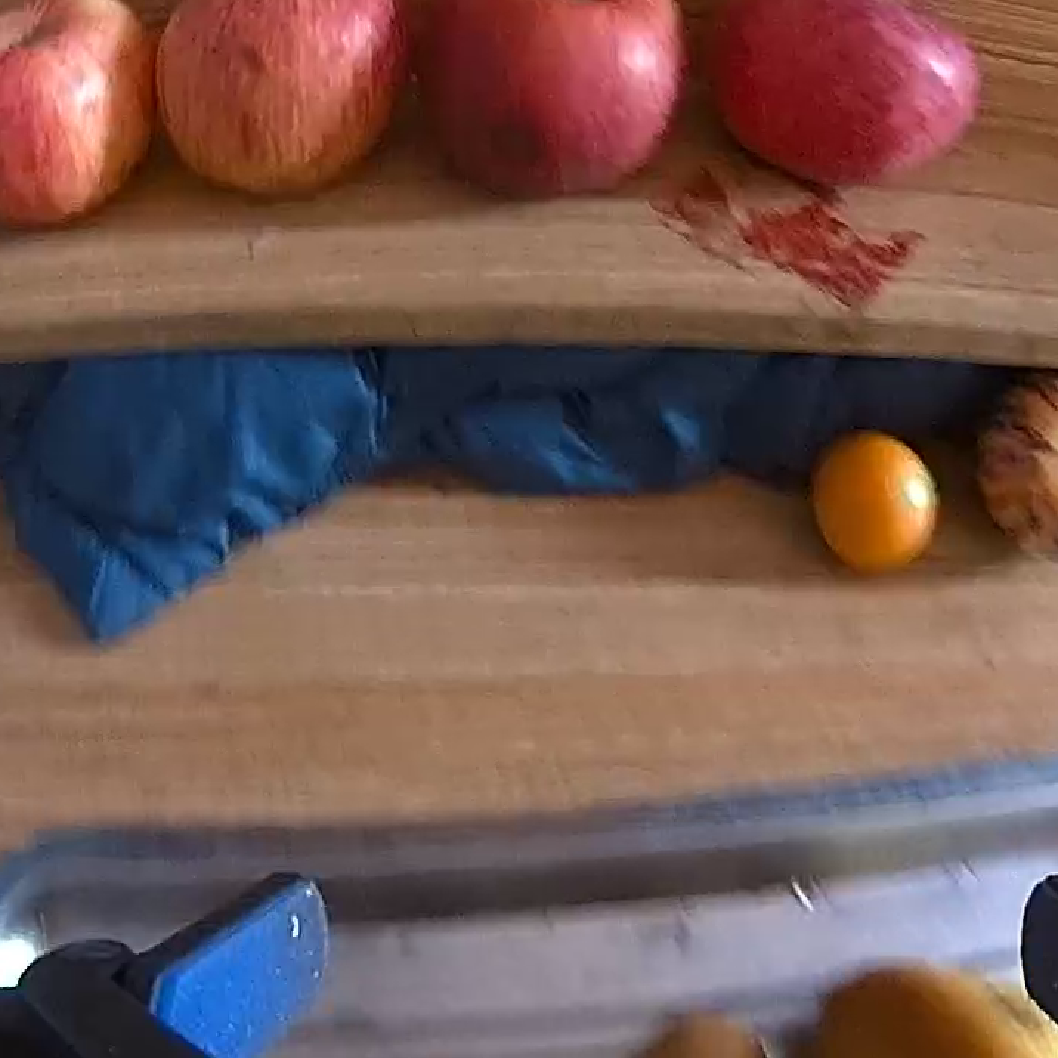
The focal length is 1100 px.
If the gripper fingers can only open to 2 centimetres, is the yellow round fruit at <874, 492> too wide to fit between them? (yes/no)
Yes

Say right or left: which way should the yellow round fruit at <874, 492> move to be centred horizontally in this photo?
Left

For the red stain at <800, 238> to reach the yellow round fruit at <874, 492>, which vertical direction in the image does it need to move?
Down

To place the red stain at <800, 238> at the horizontal centre of the image, should we move it left or right?
Left

